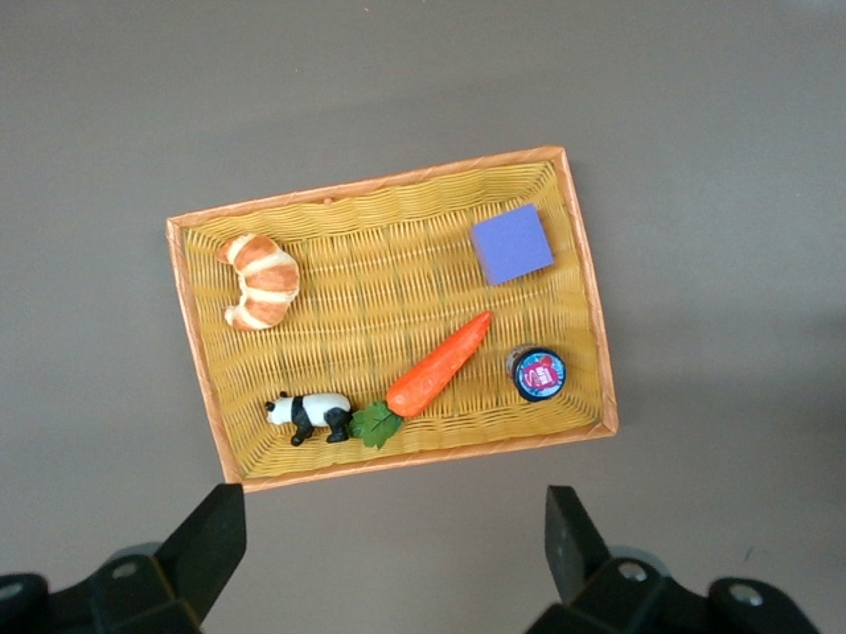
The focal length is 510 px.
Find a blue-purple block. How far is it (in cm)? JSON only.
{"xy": [509, 241], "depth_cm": 48.6}
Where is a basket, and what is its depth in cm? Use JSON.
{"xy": [384, 251], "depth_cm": 55.1}
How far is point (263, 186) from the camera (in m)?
0.557
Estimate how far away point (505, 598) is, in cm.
56.0
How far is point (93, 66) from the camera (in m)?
0.555
